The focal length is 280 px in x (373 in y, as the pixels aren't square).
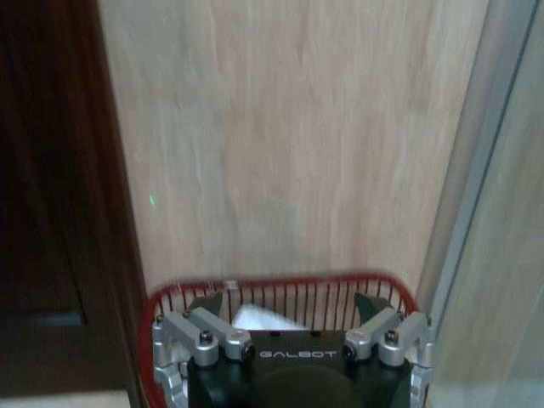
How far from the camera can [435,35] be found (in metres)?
0.33

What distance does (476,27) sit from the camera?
0.33 m

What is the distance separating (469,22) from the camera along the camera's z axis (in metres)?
0.33
